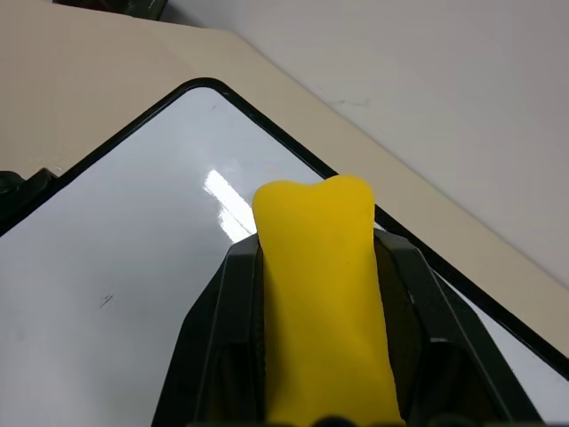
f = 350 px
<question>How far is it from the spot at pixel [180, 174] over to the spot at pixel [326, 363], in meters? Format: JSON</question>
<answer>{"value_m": 0.078}</answer>
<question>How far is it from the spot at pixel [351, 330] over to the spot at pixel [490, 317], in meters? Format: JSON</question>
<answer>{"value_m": 0.055}</answer>
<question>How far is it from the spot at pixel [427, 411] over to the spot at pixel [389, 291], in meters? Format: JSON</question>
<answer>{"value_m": 0.025}</answer>
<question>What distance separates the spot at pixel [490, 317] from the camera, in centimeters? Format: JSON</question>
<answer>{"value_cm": 10.8}</answer>
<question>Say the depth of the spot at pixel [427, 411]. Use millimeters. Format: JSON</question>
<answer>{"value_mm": 67}</answer>
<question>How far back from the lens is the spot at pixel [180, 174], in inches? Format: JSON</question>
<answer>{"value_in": 4.8}</answer>
